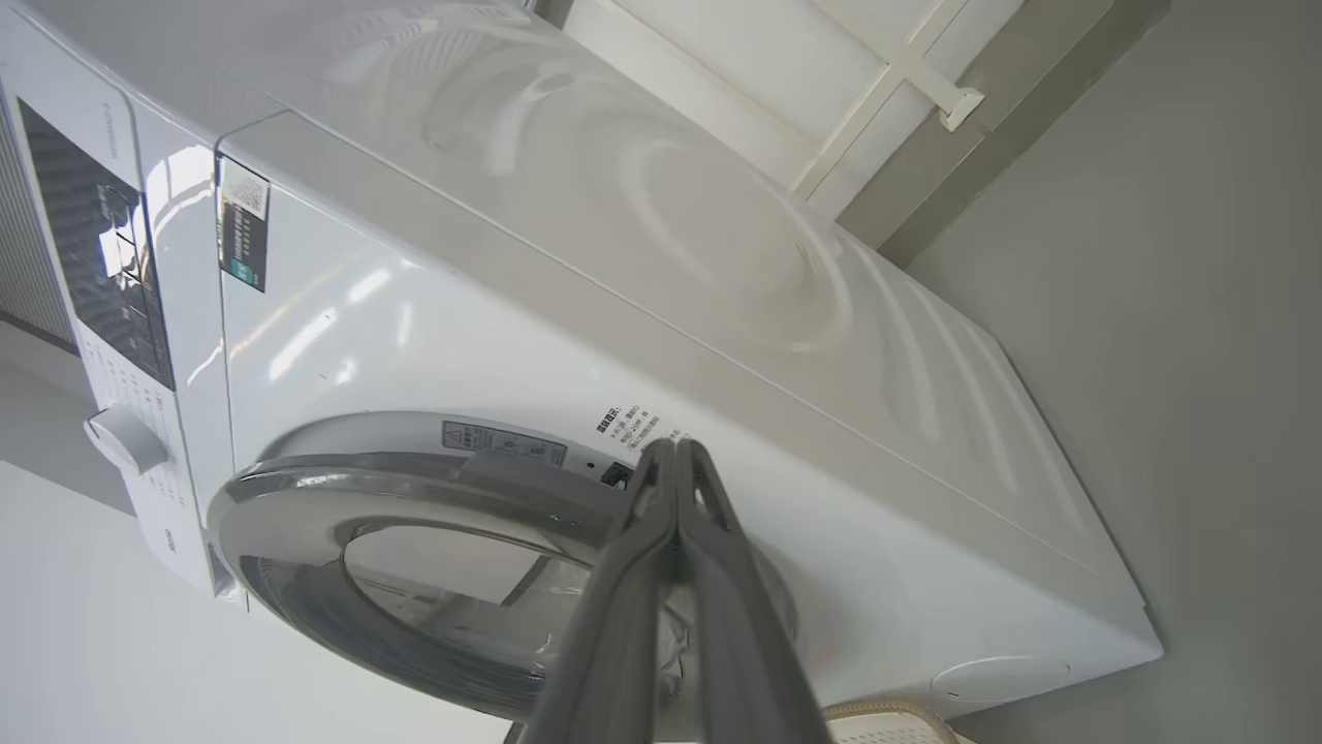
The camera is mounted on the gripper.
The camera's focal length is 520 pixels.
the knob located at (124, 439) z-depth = 13.2 inches.
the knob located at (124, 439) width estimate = 2.0 inches.
